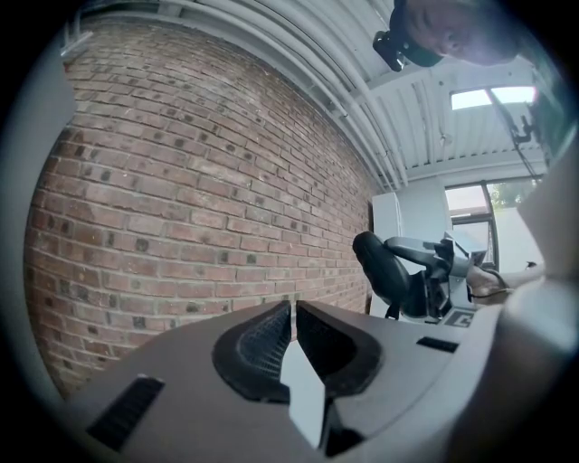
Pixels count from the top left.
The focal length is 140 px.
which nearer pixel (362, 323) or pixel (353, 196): pixel (362, 323)
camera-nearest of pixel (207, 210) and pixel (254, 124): pixel (207, 210)
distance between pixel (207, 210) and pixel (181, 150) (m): 0.235
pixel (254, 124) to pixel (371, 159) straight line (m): 1.948
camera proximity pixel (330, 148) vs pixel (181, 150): pixel (181, 150)
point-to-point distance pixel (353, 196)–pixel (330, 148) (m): 0.474
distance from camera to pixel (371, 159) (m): 1.766
